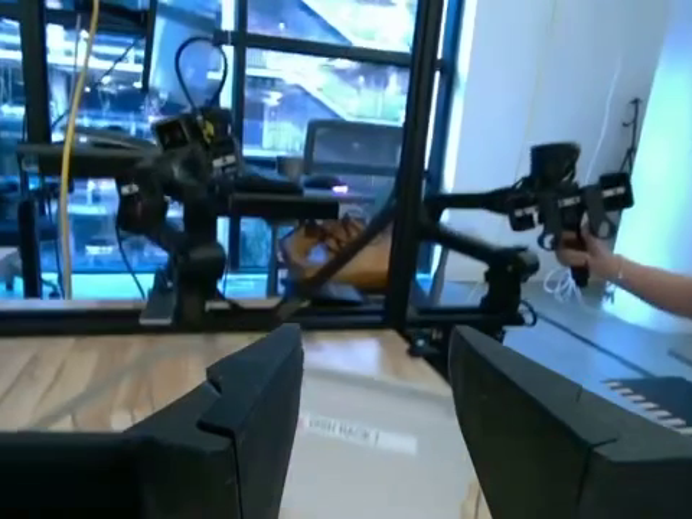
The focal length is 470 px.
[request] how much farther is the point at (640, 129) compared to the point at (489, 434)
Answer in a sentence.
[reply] Along the optical axis, the point at (640, 129) is offset behind the point at (489, 434) by 11.5 ft.
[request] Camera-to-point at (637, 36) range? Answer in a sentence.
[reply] The distance from the camera to the point at (637, 36) comes out to 11.1 ft.
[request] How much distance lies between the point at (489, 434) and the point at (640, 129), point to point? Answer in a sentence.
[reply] Going straight from the point at (489, 434) to the point at (640, 129) covers 13.9 ft.
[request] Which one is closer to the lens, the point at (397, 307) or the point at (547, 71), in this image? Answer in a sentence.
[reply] Of the point at (547, 71) and the point at (397, 307), the one nearer the lens is the point at (397, 307).
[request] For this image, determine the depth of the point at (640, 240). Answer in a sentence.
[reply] The depth of the point at (640, 240) is 11.3 ft.
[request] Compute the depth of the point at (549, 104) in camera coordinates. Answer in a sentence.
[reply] The distance from the camera to the point at (549, 104) comes out to 11.0 ft.
